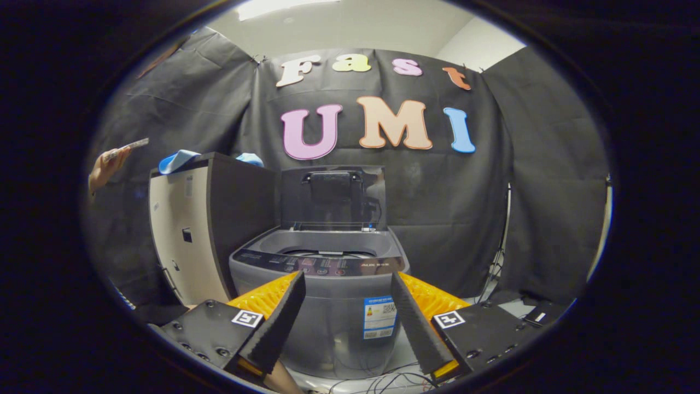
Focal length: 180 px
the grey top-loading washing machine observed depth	27.0 centimeters.
